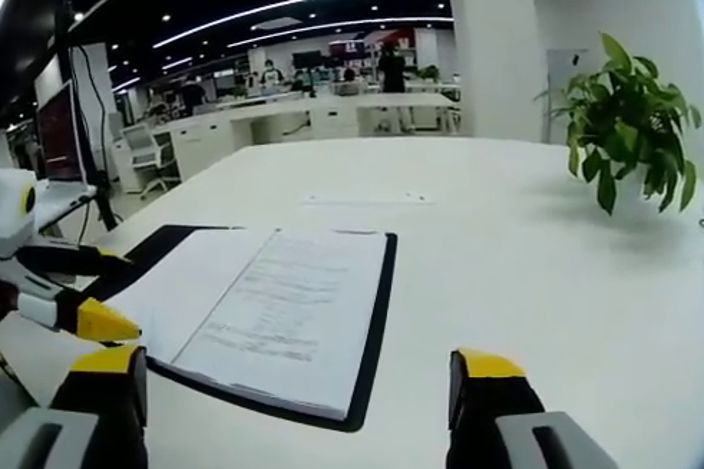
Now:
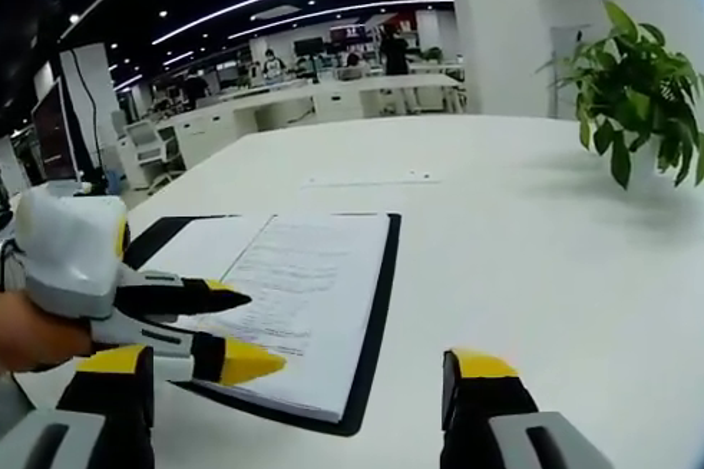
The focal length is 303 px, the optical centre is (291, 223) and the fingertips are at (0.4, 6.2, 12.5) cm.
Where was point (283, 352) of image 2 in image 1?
[291, 357]
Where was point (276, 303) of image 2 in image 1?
[283, 312]
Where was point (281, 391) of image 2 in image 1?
[288, 391]
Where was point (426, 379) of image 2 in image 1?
[427, 386]
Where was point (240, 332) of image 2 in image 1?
[250, 338]
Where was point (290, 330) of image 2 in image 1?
[298, 338]
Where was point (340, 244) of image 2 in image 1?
[341, 260]
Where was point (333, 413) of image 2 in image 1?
[338, 412]
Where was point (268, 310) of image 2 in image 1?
[276, 319]
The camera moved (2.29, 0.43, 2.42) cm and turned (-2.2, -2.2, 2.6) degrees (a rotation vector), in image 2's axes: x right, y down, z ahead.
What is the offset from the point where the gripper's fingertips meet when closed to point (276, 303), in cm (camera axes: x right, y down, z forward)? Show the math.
In image 1: (283, 312)
Lens distortion: small
With the camera's turn undone = (283, 312) rotated by (2.2, 2.2, -2.6) degrees = (298, 300)
Parallax in x = 298 − 276 = 22 px
Pixels from centre = 298 − 291 = 7 px
Depth = (focal length × move right − pixels from centre × move ahead) ÷ parallax = (303 × 2.29 − 7 × 2.42) ÷ 22 = (693.87 − 16.94) ÷ 22 = 676.93 ÷ 22 = 30.8 cm
Right of the camera ≈ -1.6 cm
Down from the camera ≈ 8.3 cm
From the fingertips = (right, down, depth) − fingertips = (-1.6, 8.3, 30.8) − (0.4, 6.2, 12.5) = (-2.0, 2.1, 18.3) cm
Between the fingers? no
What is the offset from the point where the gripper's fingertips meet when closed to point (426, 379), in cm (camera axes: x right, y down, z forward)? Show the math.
In image 1: (427, 386)
Lens distortion: too large to triangulate
Depth ≈ 20.0 cm
Right of the camera ≈ 10.7 cm
Down from the camera ≈ 12.3 cm
From the fingertips = (right, down, depth) − fingertips = (10.7, 12.3, 20.0) − (0.4, 6.2, 12.5) = (10.3, 6.1, 7.5) cm
Between the fingers? no
